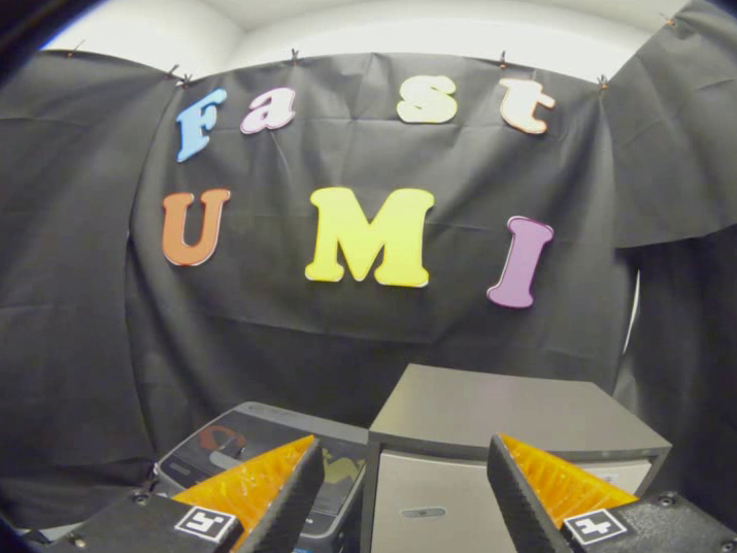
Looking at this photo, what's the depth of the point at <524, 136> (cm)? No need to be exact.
45 cm
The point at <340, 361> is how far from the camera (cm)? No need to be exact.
54 cm
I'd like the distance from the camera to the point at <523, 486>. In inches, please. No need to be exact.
3 in
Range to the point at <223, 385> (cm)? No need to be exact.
59 cm
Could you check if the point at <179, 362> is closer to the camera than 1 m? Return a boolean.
True
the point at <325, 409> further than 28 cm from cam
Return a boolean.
True
